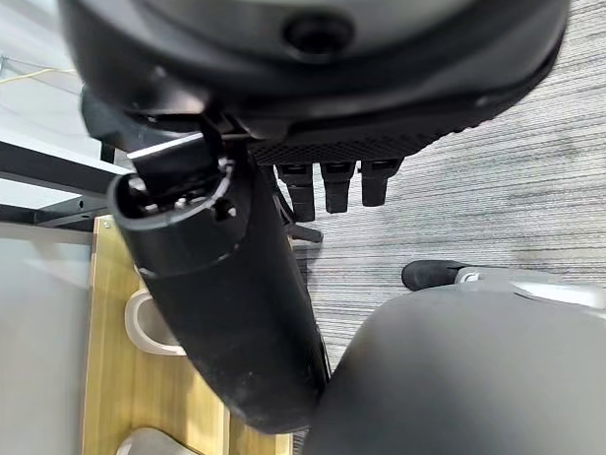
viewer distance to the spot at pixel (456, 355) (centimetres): 10.3
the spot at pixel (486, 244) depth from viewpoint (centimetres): 53.6
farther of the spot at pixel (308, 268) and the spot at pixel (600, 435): spot at pixel (308, 268)
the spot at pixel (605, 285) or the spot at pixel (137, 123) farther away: spot at pixel (605, 285)
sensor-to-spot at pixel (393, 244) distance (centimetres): 60.8
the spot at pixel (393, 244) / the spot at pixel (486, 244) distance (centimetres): 16.1
